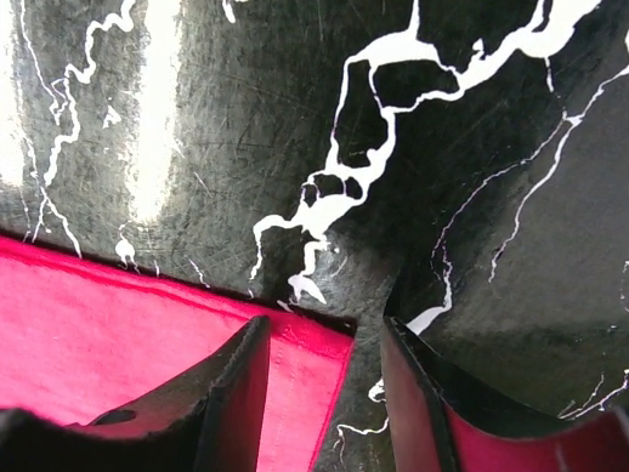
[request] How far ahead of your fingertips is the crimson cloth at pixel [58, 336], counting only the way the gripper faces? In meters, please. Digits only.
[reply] 0.007
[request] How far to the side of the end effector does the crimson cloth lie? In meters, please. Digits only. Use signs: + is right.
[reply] -0.095
